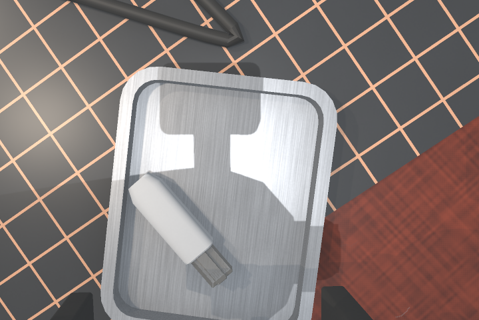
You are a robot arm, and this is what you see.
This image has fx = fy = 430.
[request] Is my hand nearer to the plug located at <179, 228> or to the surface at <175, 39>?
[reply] the plug located at <179, 228>
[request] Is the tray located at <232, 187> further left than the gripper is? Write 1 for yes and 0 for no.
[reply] 0
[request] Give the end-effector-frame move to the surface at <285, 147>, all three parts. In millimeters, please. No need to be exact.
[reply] 36 mm to the right, 48 mm up, 62 mm forward
